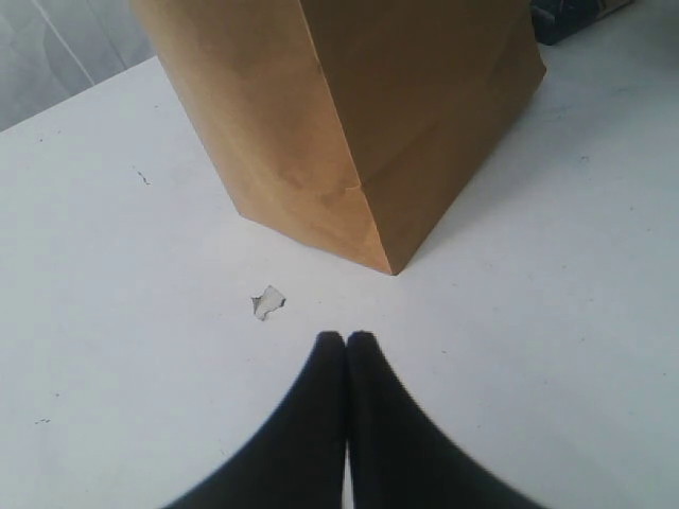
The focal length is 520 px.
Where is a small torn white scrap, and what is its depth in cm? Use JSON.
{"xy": [272, 299], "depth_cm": 31.7}
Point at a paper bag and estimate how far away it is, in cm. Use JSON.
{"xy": [345, 116], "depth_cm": 23.7}
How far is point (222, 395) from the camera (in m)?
0.278
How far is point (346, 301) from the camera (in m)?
0.302
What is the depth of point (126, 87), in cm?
62.3
